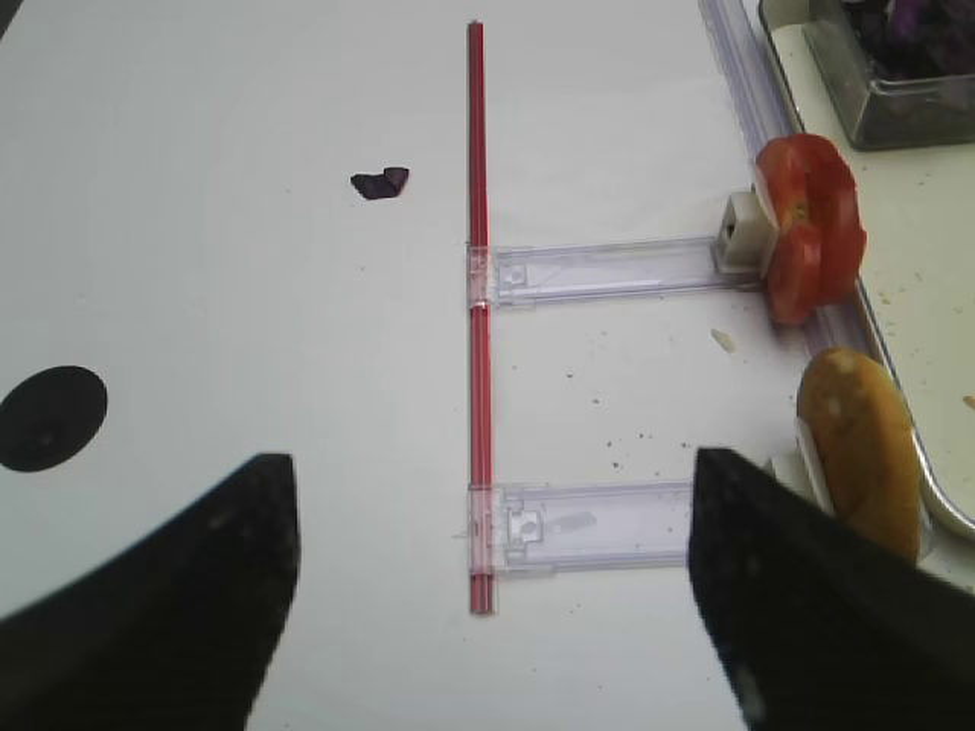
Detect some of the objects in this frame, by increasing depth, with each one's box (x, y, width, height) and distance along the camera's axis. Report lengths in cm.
- red stick: [468, 21, 26, 594]; 32.1 cm
- clear plastic bracket: [469, 483, 223, 93]; 33.2 cm
- black round disc: [0, 366, 107, 106]; 38.8 cm
- clear plastic bracket: [469, 236, 291, 72]; 40.8 cm
- clear plastic container: [804, 0, 171, 149]; 41.0 cm
- clear plastic bracket: [699, 0, 98, 160]; 45.6 cm
- dark purple scrap: [350, 168, 60, 33]; 45.6 cm

